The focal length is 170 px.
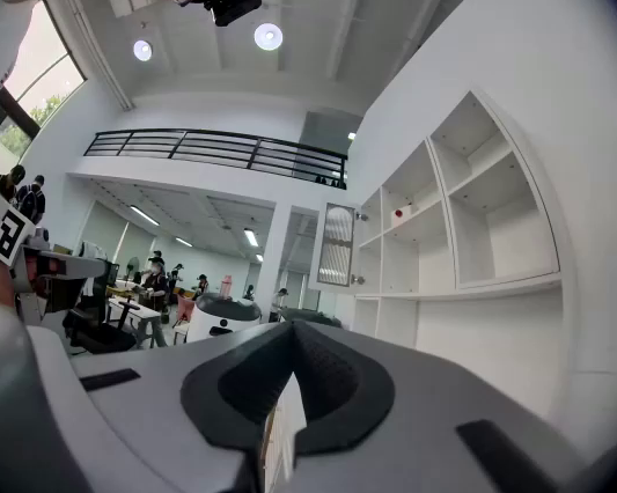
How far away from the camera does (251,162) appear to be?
259.3cm

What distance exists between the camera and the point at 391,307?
814mm

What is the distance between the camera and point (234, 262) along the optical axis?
248.17 inches

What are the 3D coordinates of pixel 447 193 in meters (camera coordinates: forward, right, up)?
(0.508, 0.484, 0.174)

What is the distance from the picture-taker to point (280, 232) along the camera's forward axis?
87.52 inches

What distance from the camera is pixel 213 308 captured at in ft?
3.62

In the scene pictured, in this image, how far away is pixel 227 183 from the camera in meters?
2.26

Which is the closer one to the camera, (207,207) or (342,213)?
(342,213)

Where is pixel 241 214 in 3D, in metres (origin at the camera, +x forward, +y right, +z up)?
(3.484, -1.418, 0.671)

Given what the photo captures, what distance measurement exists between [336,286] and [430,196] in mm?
770

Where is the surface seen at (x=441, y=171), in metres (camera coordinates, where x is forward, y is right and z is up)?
(0.536, 0.498, 0.267)

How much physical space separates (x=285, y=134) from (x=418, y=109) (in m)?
2.92

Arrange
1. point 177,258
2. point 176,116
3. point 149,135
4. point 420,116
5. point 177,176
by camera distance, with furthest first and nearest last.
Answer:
point 177,258
point 176,116
point 149,135
point 177,176
point 420,116

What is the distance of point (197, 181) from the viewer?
2.19 m

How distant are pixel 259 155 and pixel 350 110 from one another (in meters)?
2.39

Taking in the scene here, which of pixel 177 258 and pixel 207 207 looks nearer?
pixel 207 207

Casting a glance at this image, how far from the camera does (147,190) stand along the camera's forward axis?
2872mm

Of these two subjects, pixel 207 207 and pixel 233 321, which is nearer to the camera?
pixel 233 321

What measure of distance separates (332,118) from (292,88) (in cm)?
120.3

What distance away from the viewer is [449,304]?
67.6 cm

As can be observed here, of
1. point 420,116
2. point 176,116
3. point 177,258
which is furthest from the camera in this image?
point 177,258

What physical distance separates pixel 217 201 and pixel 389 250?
10.599ft

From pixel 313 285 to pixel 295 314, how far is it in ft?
1.71
